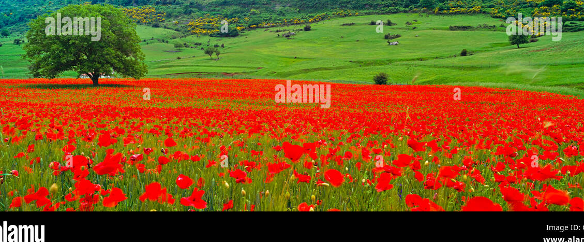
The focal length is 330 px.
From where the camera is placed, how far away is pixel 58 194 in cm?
233

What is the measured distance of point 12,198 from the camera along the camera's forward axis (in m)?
2.19

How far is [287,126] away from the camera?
6390mm

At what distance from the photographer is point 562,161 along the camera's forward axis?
3.83 m

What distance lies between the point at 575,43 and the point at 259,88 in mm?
66531

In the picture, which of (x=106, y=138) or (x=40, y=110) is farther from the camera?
(x=40, y=110)

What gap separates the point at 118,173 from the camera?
2639 millimetres

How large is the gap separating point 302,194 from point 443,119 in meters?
7.51

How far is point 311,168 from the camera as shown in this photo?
297cm

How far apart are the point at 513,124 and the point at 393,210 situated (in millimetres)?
7294

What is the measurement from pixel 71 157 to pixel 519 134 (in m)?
7.27

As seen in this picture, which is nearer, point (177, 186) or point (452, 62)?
point (177, 186)

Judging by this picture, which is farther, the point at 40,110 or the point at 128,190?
the point at 40,110

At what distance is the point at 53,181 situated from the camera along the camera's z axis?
2.54m

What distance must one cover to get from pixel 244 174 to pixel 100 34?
33.4 metres

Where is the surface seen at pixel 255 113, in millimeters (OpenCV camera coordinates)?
(-1061, -229, 9781)

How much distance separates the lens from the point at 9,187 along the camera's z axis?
238cm

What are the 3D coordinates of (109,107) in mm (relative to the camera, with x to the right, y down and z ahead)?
(-5748, -425, 10598)

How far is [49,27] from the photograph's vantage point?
2873 centimetres

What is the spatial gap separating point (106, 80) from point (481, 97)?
37044 mm
